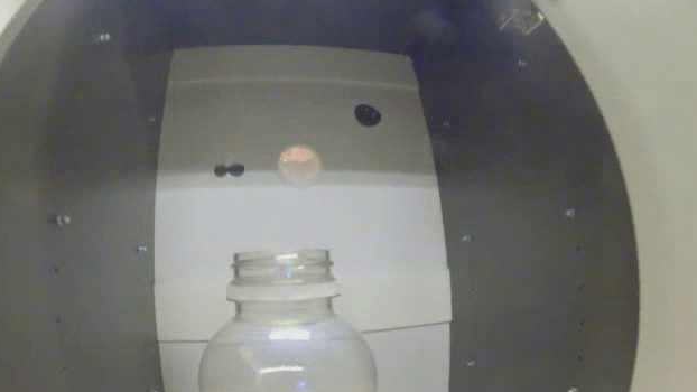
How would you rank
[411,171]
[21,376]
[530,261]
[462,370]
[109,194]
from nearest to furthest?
[21,376]
[109,194]
[530,261]
[462,370]
[411,171]

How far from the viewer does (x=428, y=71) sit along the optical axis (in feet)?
1.609

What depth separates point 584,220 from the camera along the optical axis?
0.768 feet

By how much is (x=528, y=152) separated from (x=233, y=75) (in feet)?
1.281

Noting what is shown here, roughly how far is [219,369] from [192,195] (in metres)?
0.327

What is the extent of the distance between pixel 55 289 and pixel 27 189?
66 millimetres

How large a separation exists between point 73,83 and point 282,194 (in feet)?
0.913

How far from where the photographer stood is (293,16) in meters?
0.429

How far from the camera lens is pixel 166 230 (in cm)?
36.5

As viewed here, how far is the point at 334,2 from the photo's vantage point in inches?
15.89

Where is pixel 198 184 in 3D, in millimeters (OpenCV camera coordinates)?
(-174, -20, 396)

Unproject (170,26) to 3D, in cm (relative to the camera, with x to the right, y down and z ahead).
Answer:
(-22.5, -27.9, 39.9)

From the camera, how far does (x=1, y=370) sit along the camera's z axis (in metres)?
0.078

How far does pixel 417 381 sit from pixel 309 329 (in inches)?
13.70

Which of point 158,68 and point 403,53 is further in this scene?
point 403,53

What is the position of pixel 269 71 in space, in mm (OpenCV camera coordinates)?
(-106, -210, 485)

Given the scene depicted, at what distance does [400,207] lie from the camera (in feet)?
1.475

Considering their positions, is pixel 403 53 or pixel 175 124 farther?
pixel 403 53

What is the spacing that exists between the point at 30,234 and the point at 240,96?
37.2 centimetres

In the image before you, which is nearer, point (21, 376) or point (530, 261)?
point (21, 376)

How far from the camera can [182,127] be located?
16.49 inches

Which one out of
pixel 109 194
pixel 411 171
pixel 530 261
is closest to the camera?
pixel 109 194

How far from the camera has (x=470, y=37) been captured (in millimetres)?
375
